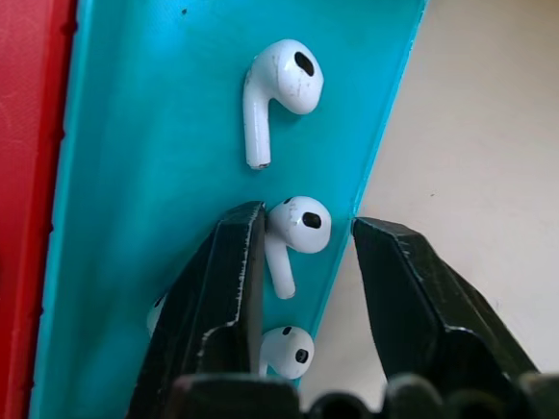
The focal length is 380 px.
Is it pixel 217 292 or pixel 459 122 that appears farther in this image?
pixel 459 122

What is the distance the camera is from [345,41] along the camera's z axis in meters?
0.095

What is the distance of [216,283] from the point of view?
65 millimetres

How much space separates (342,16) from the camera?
0.303 ft

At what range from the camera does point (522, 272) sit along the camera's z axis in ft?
0.427

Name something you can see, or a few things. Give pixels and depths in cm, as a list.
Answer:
- earbuds (302, 222): 9.4 cm

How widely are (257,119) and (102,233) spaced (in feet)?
0.138

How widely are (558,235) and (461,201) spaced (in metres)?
0.046

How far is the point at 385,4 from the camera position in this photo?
0.095m

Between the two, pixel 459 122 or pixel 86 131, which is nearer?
pixel 86 131

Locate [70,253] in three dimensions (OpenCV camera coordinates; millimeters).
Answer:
(-40, 8, 74)

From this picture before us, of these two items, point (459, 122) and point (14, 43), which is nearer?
point (14, 43)

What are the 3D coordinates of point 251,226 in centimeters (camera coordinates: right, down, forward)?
(-0.6, 0.4, 8.4)

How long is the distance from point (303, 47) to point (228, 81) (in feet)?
0.061

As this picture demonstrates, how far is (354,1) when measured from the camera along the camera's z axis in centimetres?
9.2

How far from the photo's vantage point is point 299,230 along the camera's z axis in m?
0.094

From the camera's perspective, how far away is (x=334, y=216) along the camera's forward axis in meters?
0.109

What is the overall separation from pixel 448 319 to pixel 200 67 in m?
0.071
